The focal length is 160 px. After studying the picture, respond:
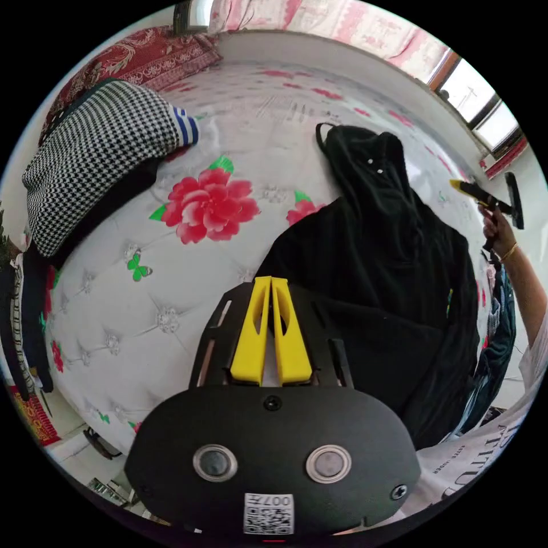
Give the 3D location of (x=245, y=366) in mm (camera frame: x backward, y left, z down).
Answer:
(-62, 13, 37)

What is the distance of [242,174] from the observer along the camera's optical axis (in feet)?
0.643

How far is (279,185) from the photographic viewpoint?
198 mm

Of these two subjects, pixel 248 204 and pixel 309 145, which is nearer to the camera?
pixel 248 204

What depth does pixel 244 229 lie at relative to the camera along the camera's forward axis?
7.02 inches

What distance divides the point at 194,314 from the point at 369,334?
17.9cm

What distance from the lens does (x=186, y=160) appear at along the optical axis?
0.195m

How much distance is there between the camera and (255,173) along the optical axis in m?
0.199

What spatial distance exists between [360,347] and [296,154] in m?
0.287

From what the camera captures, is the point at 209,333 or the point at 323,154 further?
the point at 323,154

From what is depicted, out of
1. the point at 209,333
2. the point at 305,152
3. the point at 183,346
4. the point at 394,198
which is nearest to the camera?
the point at 209,333

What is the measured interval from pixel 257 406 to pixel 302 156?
11.95 inches

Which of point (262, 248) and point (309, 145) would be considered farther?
point (309, 145)

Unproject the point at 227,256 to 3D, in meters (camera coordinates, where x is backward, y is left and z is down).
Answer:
(-0.170, 0.053, -0.025)

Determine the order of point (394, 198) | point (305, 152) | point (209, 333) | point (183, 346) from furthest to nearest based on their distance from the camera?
point (305, 152)
point (394, 198)
point (183, 346)
point (209, 333)

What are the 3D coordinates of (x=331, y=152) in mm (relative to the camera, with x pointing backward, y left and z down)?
(-214, -95, -215)

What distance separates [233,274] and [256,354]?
11.3 centimetres

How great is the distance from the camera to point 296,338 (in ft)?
0.248

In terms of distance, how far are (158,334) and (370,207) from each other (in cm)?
30.2

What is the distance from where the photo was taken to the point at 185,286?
0.158 meters

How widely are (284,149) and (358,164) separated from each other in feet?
0.423

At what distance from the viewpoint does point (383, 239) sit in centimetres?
17.5

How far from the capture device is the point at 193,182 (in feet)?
0.611
